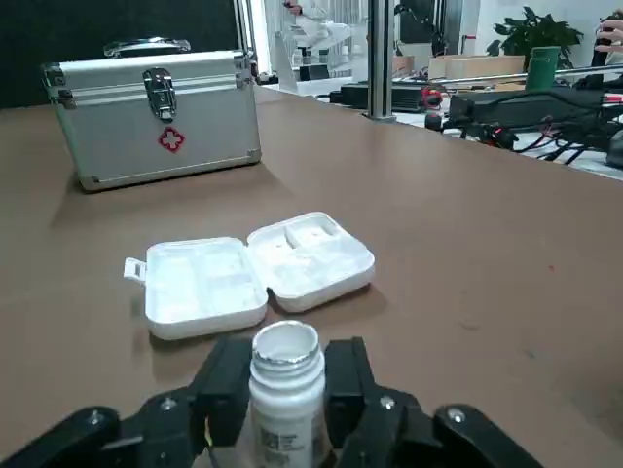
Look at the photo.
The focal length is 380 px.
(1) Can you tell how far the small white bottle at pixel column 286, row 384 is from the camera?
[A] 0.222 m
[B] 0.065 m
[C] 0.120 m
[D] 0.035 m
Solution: C
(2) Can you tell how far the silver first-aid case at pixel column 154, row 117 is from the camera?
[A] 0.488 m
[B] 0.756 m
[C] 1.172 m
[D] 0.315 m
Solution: A
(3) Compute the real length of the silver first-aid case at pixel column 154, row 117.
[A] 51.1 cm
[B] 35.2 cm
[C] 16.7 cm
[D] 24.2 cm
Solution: D
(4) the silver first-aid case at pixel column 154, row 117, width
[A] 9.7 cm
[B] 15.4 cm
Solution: B
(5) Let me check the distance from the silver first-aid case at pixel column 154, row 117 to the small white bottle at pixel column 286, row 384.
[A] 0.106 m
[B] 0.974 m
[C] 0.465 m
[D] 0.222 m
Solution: C
